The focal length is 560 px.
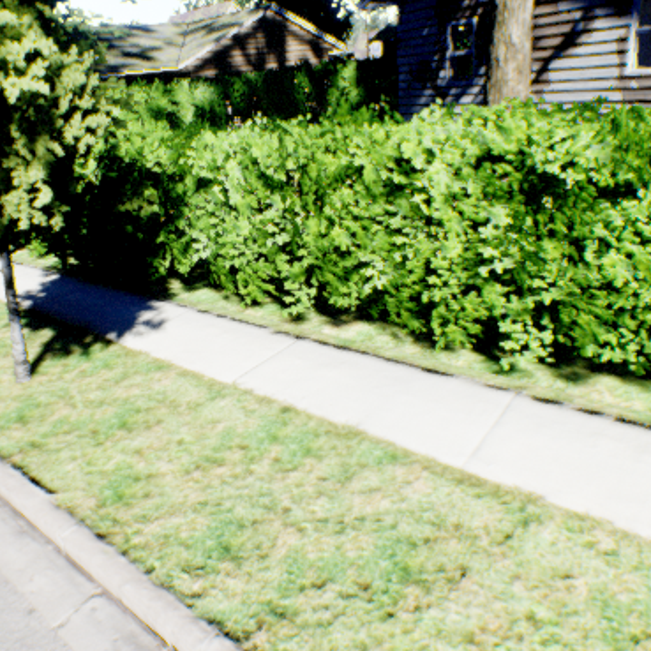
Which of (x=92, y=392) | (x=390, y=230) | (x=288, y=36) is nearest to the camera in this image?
(x=92, y=392)

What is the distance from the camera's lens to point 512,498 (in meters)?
3.95

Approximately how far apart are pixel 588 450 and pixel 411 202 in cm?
254

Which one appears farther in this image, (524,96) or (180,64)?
(180,64)

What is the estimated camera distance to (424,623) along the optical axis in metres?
3.13

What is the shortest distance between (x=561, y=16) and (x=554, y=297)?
34.3ft

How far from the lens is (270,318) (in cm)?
702

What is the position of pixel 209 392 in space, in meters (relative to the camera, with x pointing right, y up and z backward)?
(-1.12, -0.62, -5.26)

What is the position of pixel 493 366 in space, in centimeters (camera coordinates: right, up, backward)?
(153, -36, -573)

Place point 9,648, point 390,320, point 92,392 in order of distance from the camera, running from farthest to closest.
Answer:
point 390,320, point 92,392, point 9,648

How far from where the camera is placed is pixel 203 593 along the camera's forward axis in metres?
3.26

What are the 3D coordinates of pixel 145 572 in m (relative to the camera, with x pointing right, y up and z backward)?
(-1.11, -1.49, -3.39)

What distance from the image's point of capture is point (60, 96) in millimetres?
3792

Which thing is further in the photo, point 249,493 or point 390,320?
point 390,320

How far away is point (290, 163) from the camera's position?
6.16m

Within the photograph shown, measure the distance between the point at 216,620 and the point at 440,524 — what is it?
4.85ft

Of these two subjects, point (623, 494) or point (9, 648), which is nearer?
point (9, 648)

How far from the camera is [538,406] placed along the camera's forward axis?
491 cm

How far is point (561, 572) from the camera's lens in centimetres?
343

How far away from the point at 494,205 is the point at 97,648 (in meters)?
4.42

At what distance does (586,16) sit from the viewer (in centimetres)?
1223

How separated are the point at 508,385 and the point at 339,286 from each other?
1.97m

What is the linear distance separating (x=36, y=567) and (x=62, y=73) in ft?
10.9
